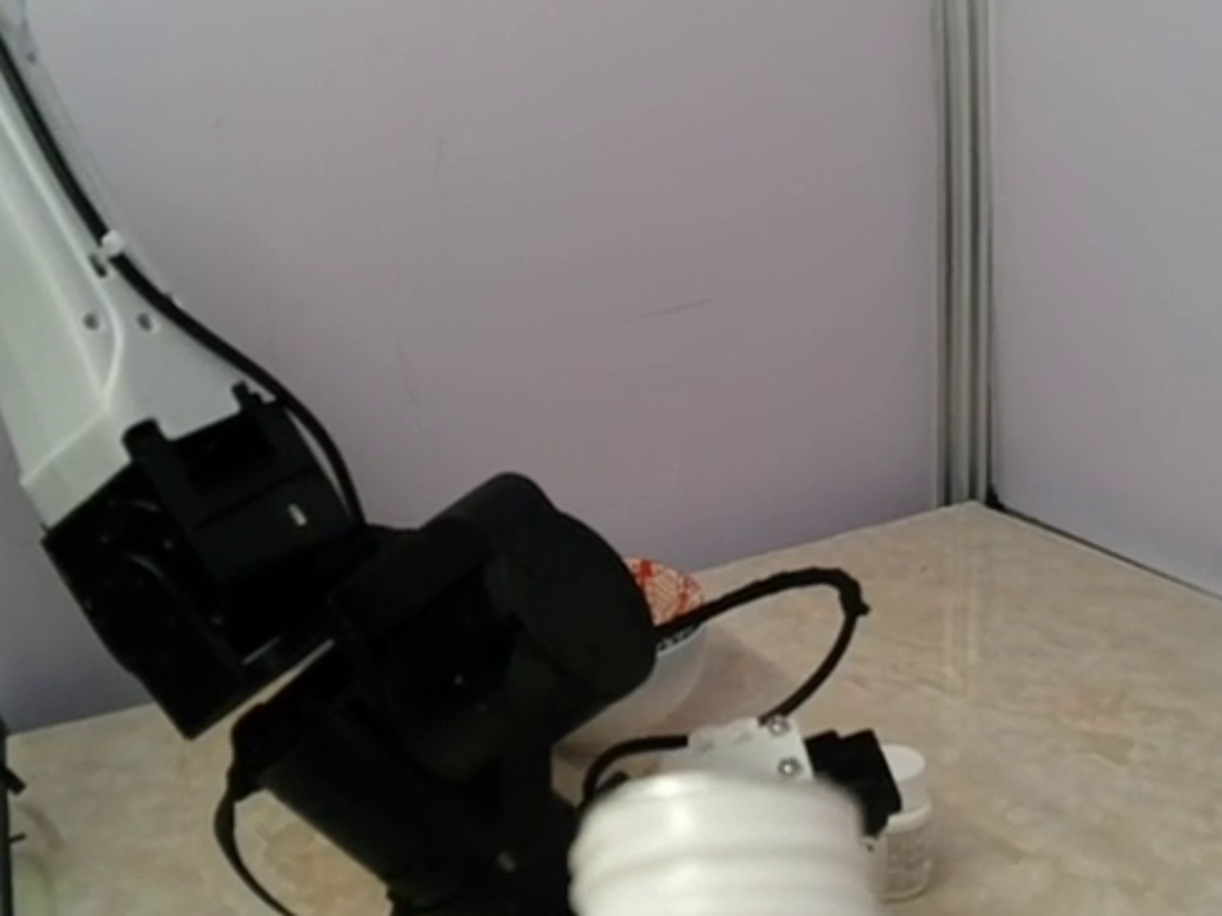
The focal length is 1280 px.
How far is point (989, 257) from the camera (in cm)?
100.1
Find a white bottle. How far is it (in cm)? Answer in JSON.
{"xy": [718, 884], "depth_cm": 8.4}
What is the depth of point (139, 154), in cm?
68.9
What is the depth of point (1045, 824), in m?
0.562
